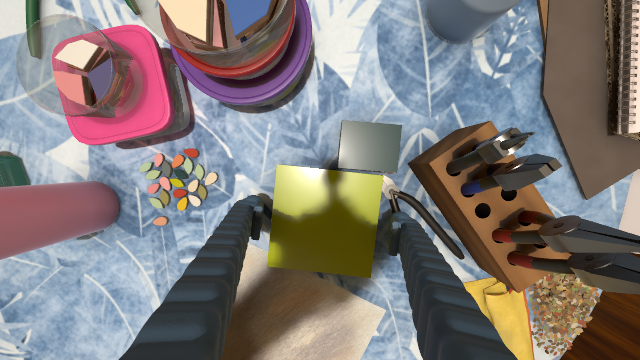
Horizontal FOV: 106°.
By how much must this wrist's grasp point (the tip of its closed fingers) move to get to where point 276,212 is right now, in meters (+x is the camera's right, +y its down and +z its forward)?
(-0.062, -0.011, 0.012)

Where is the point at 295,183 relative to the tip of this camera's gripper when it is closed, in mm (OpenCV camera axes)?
(-38, -48, 9)

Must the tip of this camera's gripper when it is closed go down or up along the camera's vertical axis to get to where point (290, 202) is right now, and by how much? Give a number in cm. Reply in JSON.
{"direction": "up", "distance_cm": 2.4}

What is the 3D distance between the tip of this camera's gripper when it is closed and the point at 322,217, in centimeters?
1.3

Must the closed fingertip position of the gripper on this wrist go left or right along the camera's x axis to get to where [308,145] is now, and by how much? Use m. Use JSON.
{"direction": "left", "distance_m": 0.022}

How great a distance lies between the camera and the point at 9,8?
325 millimetres

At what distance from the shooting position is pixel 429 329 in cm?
10.1

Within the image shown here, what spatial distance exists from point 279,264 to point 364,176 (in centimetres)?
15.8

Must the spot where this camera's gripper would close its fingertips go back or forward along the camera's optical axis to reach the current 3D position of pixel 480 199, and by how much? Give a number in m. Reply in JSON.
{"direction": "back", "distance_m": 0.037}

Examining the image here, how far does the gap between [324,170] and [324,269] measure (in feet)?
0.421

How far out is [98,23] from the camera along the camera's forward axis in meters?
0.324

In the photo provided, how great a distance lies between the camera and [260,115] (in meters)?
0.328

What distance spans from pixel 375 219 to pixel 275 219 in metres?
0.128

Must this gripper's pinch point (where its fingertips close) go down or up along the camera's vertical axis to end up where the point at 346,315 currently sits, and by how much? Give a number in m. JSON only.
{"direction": "down", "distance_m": 0.139}

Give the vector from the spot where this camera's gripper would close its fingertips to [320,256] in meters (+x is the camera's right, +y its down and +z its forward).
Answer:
(-0.006, 0.046, 0.015)

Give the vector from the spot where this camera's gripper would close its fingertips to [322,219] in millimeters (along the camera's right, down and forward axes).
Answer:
(-4, -2, 12)

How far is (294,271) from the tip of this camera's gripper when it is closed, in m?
0.096

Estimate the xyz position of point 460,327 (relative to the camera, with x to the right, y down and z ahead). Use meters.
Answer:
(0.052, 0.055, 0.090)

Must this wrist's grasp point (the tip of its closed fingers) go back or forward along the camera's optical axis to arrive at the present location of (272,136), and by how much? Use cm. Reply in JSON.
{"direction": "forward", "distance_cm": 3.1}

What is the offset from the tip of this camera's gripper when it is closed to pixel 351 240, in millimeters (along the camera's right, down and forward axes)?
(34, 25, 13)
